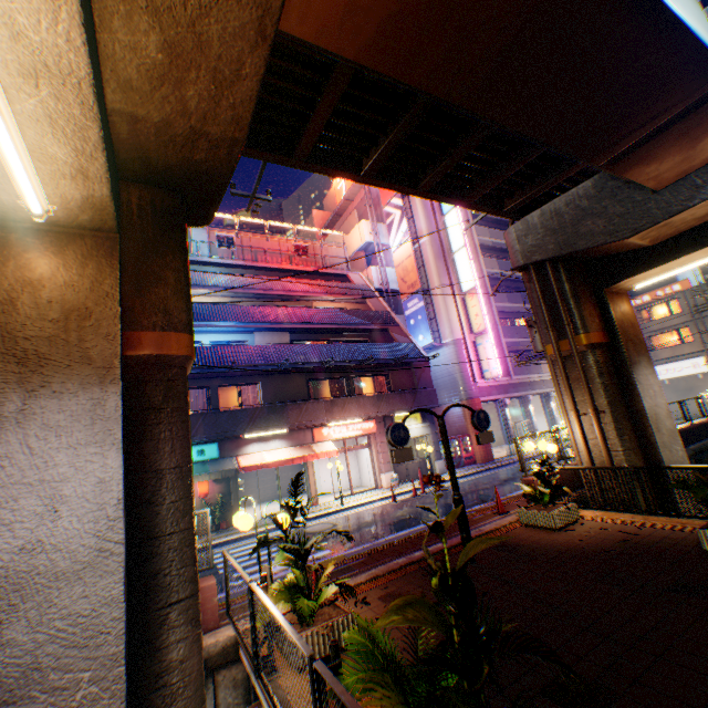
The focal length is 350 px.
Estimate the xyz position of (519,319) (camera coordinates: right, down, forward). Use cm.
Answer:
(1644, -346, 3519)

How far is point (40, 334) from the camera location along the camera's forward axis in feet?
13.5

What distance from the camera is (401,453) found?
7.62 m

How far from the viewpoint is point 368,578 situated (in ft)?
25.1

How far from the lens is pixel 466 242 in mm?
27484

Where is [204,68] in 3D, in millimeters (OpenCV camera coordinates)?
(-1492, -2846, 3523)

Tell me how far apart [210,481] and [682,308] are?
43837 millimetres

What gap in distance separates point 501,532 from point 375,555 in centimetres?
340

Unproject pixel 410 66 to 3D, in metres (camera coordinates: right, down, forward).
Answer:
(0.76, -3.82, 4.71)

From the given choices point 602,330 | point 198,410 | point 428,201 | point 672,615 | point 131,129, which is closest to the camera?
point 131,129

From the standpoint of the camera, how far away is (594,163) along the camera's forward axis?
7.28m

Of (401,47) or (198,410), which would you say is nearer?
(401,47)

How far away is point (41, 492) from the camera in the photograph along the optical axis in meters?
3.74

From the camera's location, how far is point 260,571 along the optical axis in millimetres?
6438

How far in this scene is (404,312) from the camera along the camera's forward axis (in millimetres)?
30031

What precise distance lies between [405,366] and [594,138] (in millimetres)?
18241

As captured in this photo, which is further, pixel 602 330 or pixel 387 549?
pixel 602 330

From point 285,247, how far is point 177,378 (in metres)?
25.9

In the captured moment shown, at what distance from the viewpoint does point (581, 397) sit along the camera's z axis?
10.9m

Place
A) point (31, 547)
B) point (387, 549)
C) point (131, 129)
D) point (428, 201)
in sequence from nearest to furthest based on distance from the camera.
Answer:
point (31, 547) → point (131, 129) → point (387, 549) → point (428, 201)

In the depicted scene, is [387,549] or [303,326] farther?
[303,326]

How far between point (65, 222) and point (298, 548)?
5603 millimetres

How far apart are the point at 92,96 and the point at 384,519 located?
14.8 meters
